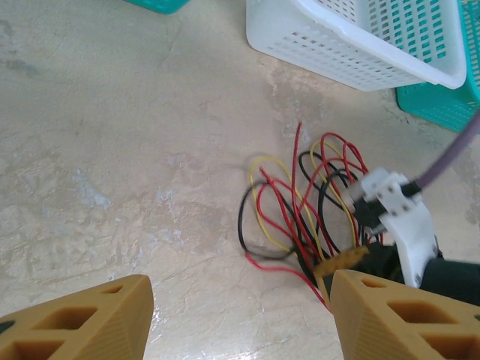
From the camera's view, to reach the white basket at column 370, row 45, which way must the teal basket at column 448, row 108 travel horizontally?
Left

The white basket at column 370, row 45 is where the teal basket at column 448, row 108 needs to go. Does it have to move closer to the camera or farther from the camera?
Closer

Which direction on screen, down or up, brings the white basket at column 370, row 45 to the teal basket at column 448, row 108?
Down

